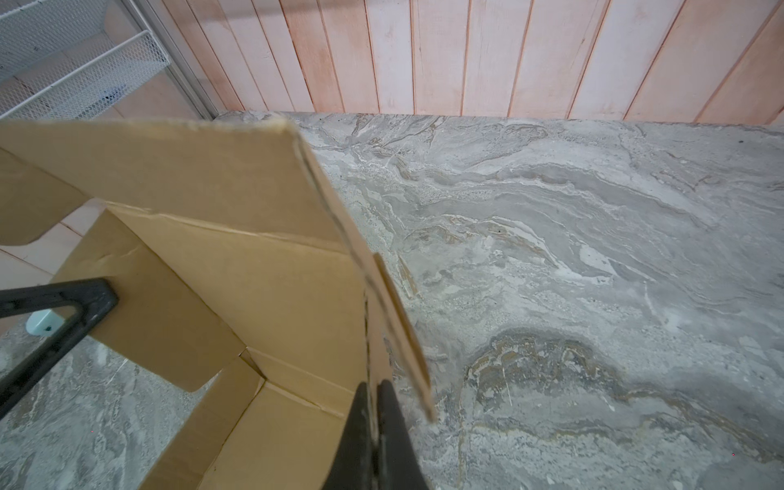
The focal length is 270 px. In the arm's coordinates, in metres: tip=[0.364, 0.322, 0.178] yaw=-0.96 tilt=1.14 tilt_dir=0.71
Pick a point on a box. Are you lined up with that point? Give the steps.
Box: pixel (227, 247)
Going straight down, the gripper lands at: (421, 441)
Offset right in the picture: about -0.063 m
Offset up in the picture: about 0.053 m
Picture right, in the arm's axes = (cos(yaw), sin(yaw)) = (cos(-0.96), sin(-0.96)) = (0.574, -0.819)
Picture up, in the arm's axes = (-sin(yaw), cos(yaw)) = (0.819, 0.574)
Move = offset right * picture right + offset up * picture up = -0.063 * (0.574, -0.819) + 0.053 * (0.819, 0.574) = (0.007, 0.082) m
Goal = tip + move = (0.364, 0.322) + (0.007, 0.082) = (0.371, 0.404) m
Length of the move = sqrt(0.007^2 + 0.082^2) = 0.082 m
Lined up (within 0.02 m)? 0.082 >= 0.02, so no
